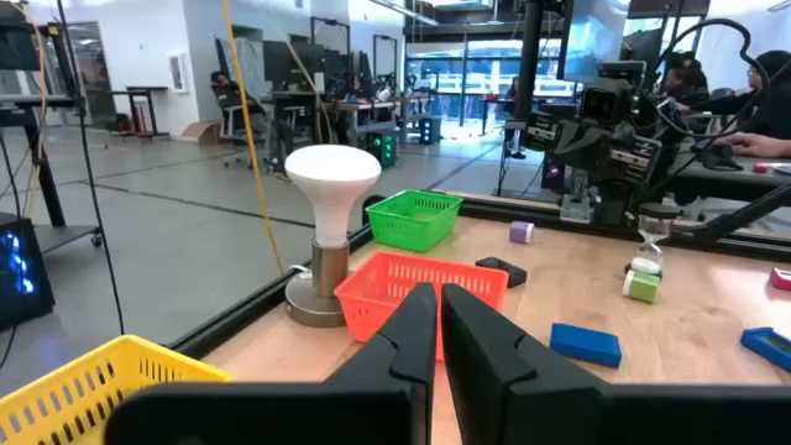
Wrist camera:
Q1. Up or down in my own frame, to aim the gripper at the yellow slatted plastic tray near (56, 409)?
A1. Down

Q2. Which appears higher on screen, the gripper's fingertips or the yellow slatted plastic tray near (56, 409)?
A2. The gripper's fingertips

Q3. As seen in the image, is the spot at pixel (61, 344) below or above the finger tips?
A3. Below

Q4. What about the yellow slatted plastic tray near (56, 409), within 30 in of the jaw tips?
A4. Yes

